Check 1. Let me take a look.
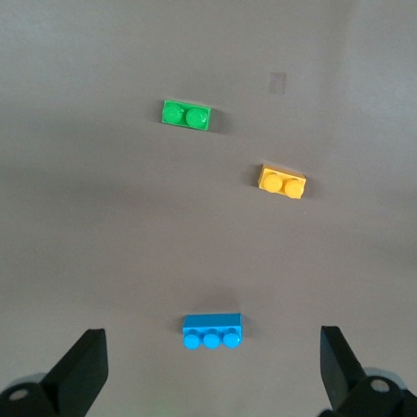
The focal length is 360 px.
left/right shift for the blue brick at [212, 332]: Left 31 millimeters.
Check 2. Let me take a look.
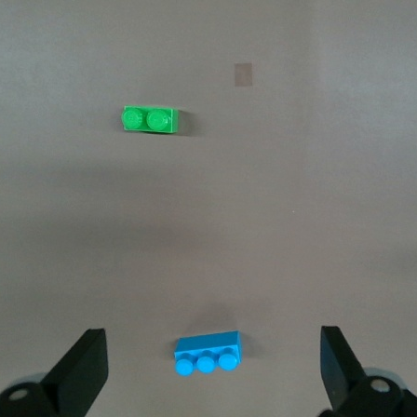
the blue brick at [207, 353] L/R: Left.
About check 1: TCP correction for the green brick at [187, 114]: Left 58 millimeters; up 145 millimeters.
